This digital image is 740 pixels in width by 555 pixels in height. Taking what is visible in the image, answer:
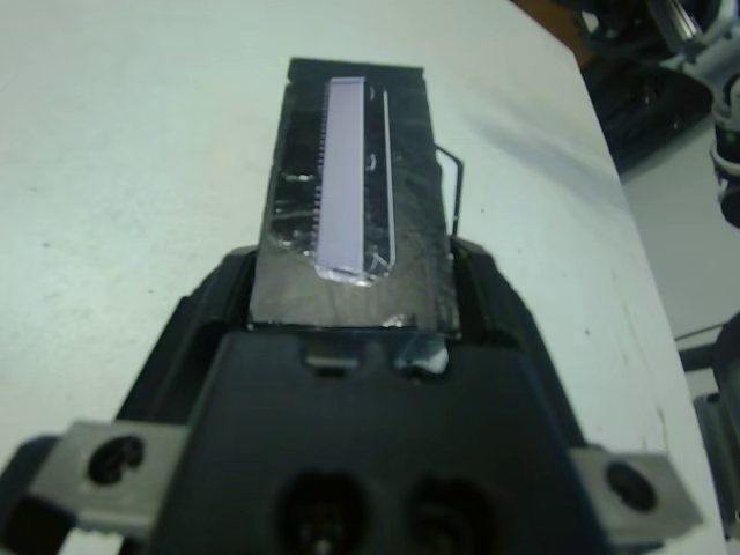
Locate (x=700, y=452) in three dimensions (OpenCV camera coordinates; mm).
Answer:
(203, 101, 190)

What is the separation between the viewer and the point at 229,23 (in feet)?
0.633

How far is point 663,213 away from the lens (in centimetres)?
110.8

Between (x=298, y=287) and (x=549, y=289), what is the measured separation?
0.179m

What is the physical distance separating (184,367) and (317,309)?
32 millimetres

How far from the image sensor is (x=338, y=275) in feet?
0.293

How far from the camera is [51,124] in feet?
0.389

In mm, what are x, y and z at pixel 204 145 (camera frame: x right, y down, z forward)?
(-64, -58, 146)

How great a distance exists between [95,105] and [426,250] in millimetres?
138

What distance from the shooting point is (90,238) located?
0.355 feet

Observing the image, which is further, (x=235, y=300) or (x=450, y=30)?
(x=450, y=30)

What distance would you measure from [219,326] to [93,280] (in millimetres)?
58

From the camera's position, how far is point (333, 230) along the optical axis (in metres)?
0.096

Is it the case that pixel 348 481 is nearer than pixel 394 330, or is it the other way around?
pixel 348 481

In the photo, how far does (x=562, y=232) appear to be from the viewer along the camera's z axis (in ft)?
0.825

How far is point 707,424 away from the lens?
0.244 metres

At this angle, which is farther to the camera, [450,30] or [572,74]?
[572,74]

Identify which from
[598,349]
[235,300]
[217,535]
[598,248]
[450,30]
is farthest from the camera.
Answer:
[450,30]

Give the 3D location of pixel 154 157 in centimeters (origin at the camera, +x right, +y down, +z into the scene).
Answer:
(-7.7, -4.7, 13.2)

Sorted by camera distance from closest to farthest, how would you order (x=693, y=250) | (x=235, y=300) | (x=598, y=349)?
1. (x=235, y=300)
2. (x=598, y=349)
3. (x=693, y=250)

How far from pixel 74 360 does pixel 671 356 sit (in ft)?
1.068

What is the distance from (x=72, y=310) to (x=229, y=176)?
0.251 feet

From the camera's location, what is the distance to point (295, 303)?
8.5cm
